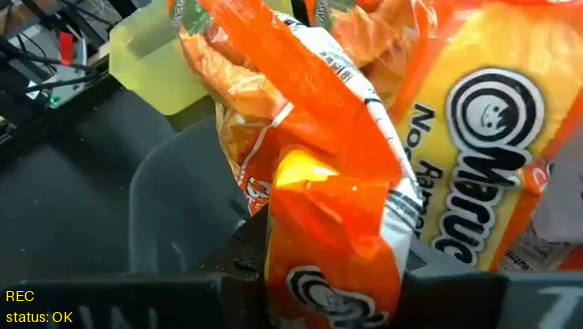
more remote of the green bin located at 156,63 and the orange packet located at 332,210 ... The green bin.
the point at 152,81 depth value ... 27.5 cm.
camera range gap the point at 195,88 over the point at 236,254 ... 23.2 cm.
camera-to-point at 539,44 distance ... 6.9 cm.
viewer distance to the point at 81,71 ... 40.3 cm.
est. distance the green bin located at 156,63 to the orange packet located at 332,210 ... 26.3 cm.
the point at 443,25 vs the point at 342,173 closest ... The point at 342,173.
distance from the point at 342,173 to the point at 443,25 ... 5.6 cm.
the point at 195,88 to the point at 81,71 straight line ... 22.3 cm.
